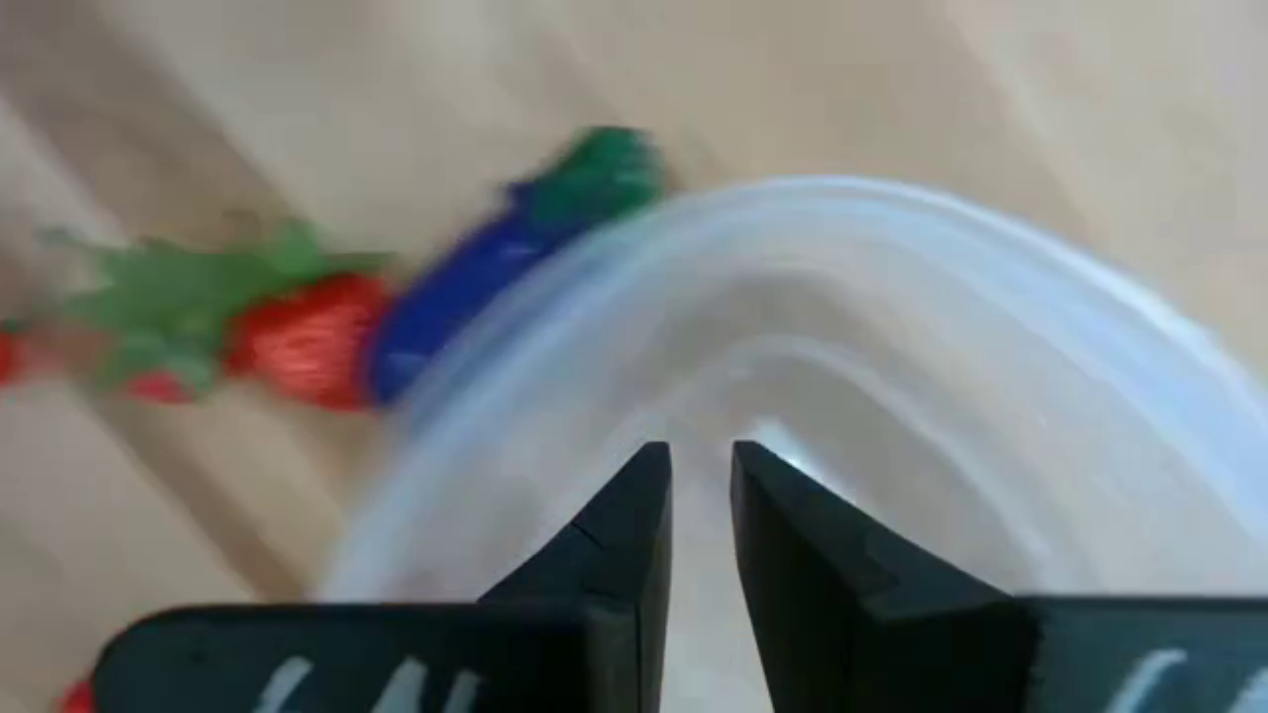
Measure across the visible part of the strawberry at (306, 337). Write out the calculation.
Real span ≈ 2.6 cm
Endpoints: (293, 397), (319, 282)
Apparent span = √((319 - 293)² + (397 - 282)²) = 118 px
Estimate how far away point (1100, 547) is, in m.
0.141
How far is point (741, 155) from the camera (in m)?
0.134
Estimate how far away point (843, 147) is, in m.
0.131
